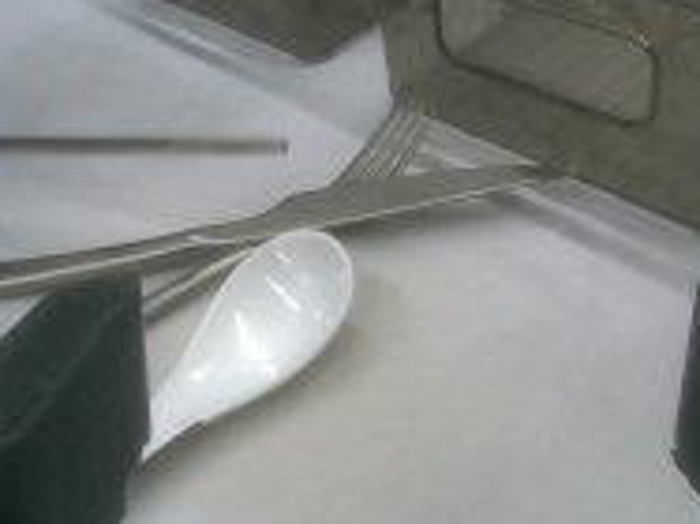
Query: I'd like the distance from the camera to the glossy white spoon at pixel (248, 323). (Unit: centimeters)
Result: 24.4 centimeters.
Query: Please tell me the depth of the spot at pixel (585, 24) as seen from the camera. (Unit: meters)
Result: 0.240 meters.
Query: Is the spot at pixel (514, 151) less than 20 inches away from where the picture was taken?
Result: Yes.
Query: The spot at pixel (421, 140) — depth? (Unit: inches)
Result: 12.3 inches.
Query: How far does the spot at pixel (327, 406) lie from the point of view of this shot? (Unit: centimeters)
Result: 22.8 centimeters.
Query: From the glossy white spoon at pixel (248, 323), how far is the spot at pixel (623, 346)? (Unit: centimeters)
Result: 10.8 centimeters.
